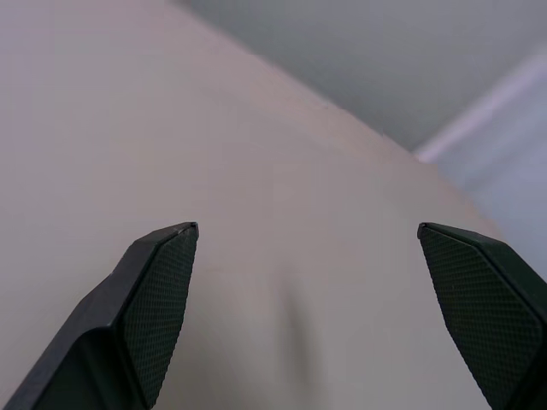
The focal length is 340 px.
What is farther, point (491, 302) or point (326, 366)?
point (326, 366)

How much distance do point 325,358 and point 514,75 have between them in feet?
3.173

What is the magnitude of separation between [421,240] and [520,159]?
92.5 centimetres

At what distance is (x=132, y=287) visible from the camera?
0.205 feet

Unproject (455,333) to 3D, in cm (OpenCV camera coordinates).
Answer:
(4.4, 3.1, 8.1)

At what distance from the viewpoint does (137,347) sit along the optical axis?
0.207ft

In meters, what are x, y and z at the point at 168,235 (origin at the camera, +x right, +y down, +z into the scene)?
(-0.025, 0.007, 0.082)

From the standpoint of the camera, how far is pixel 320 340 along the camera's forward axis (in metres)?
0.190

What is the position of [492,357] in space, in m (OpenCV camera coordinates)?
(0.044, 0.031, 0.068)

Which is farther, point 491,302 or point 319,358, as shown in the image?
point 319,358

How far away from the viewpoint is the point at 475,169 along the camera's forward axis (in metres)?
0.858

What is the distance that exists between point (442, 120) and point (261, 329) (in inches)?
34.20

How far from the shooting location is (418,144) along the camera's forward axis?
2.877ft

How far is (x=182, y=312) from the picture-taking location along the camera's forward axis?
9.0cm

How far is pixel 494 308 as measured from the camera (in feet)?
0.221

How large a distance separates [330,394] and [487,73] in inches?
36.85

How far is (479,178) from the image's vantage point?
0.855 meters

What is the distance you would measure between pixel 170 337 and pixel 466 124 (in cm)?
96.7

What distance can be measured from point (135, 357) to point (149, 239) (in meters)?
0.025

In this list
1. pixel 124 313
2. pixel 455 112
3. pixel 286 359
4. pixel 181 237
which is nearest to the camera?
pixel 124 313

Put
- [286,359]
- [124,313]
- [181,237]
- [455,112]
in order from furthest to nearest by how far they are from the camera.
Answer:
[455,112]
[286,359]
[181,237]
[124,313]

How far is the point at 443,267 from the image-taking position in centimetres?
8.9

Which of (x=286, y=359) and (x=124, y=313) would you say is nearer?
(x=124, y=313)
